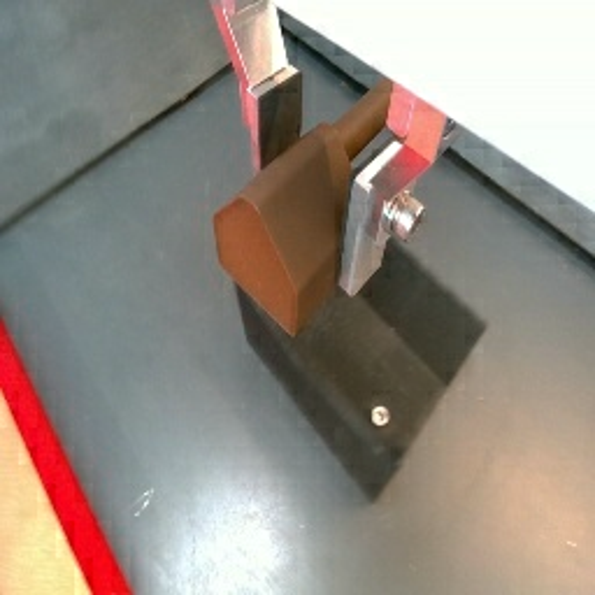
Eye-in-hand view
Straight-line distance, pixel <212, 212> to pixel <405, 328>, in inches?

Somewhere around 7.0 in.

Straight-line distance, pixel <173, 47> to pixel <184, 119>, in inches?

Somewhere around 2.1 in.

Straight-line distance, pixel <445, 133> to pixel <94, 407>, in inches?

Somewhere around 9.9 in.

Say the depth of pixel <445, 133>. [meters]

Its depth is about 0.097 m.

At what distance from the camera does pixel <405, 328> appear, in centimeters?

Close to 25.5 cm.

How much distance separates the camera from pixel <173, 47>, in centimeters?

36.5 cm, roughly.

